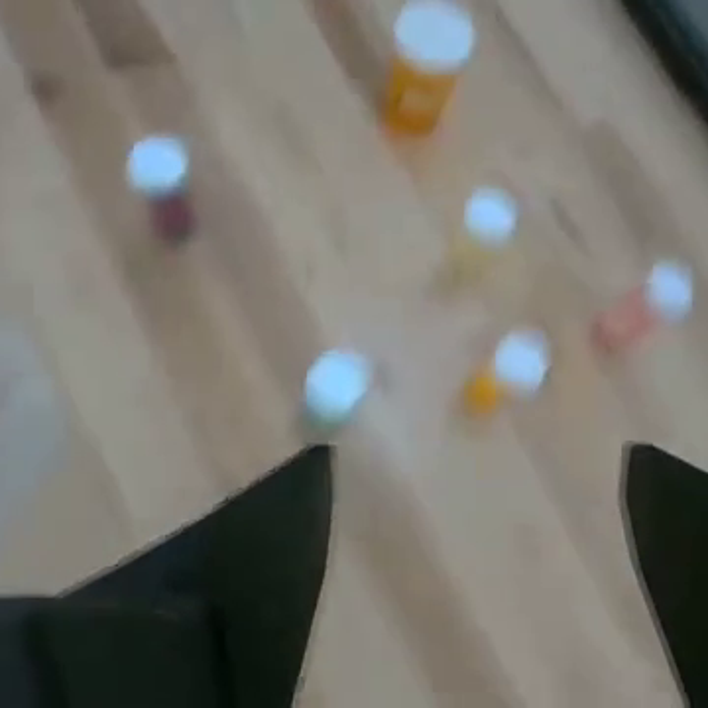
**How far to the left or right of where the gripper is pointing is the bottle located at (657, 305)? Roughly is fine. Use a full sentence.**
The lateral move that lines the hand up with the bottle located at (657, 305) is 122 millimeters right.

**The white round cap located at (433, 30) within 200 millimeters of the fingers' ends? Return a boolean.**
false

**If the end effector travels 500 millimeters straight along where it's pointed, does it stop short of the bottle located at (657, 305)? Return a boolean.**
false

